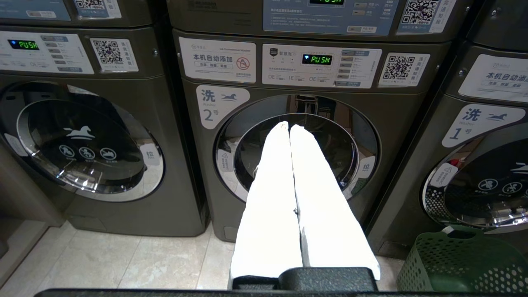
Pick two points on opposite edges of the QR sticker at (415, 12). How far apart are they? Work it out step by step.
Physical span ≈ 6.5 cm
Edges: (404, 12), (434, 12)
Span in the image = 434 - 404 = 30 px
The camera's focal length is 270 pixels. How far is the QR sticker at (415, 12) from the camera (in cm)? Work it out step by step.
Distance from the camera = focal length × physical span / span in the image = 270 × 6.5 / 30 = 58.5 cm
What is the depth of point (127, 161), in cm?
97.8
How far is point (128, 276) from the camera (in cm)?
119.1
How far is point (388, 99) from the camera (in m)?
0.724
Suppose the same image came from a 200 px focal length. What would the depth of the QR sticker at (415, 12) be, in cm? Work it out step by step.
Distance from the camera = focal length × physical span / span in the image = 200 × 6.5 / 30 = 43.3 cm
